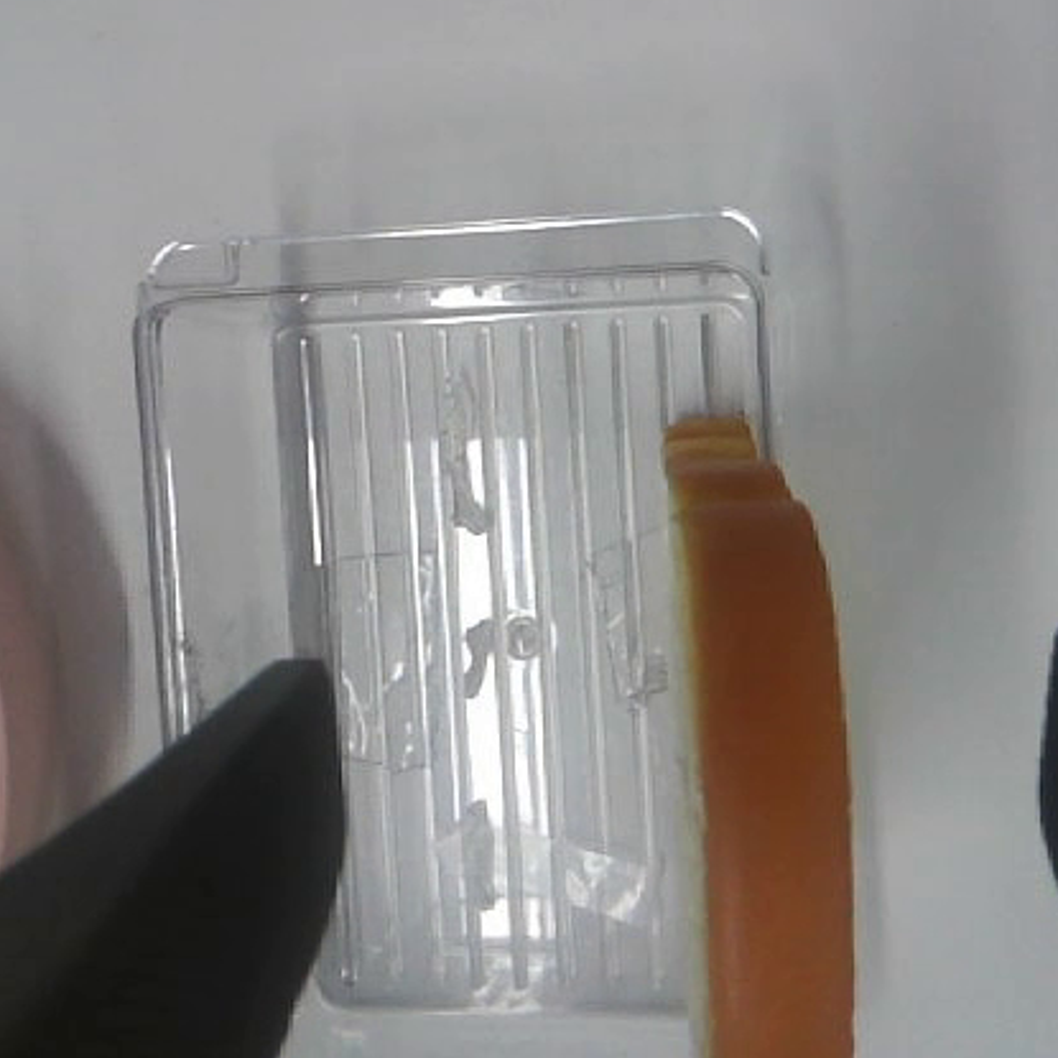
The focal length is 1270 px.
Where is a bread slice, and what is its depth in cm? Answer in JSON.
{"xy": [766, 697], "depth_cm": 17.0}
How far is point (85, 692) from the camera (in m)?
0.329
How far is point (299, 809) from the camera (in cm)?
10.8
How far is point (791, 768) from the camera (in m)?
0.169
